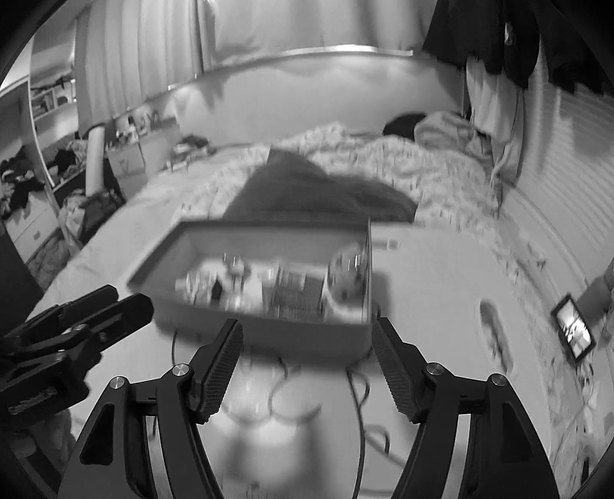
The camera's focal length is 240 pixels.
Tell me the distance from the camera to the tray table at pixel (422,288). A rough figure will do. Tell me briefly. 10 inches, roughly.
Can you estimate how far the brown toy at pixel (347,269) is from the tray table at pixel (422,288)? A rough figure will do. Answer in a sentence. I get 4 inches.
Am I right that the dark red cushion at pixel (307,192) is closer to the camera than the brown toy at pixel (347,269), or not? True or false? False
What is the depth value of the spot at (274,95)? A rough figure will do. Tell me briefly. Approximately 45 inches.
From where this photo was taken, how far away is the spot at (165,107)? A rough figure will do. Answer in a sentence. I'd estimate 48 inches.
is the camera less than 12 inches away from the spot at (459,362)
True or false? True
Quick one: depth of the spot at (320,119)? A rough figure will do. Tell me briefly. Somewhere near 48 inches.
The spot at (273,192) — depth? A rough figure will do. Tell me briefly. Looks like 15 inches.
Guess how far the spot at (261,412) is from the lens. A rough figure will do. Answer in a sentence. It's 6 inches away.
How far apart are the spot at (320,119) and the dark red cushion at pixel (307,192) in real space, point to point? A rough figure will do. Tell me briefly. Roughly 43 inches.
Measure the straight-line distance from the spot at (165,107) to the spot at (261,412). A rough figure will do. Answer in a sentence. I get 75 inches.
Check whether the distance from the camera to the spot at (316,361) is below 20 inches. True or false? True
